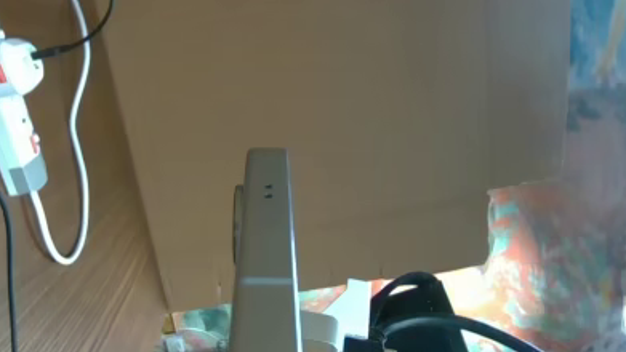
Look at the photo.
Find the distance between the spot at x=588, y=274 and the camera.
[1] 609.9 cm
[2] 132.6 cm
[3] 1308.0 cm
[4] 284.4 cm
4

Find the distance between the spot at x=258, y=168 and the camera.
[1] 6.6 cm
[2] 11.4 cm
[3] 19.6 cm
[4] 3.8 cm
2

Find the distance between the spot at x=186, y=5 and the camera.
[1] 172.6 cm
[2] 85.9 cm
2

Find the distance between the spot at x=274, y=98 and the camera.
[1] 10.1 cm
[2] 91.5 cm
[3] 21.1 cm
[4] 43.9 cm
2

Find the distance between the spot at x=84, y=130 and the camera.
[1] 71.7 cm
[2] 33.4 cm
[3] 48.9 cm
[4] 104.9 cm
1

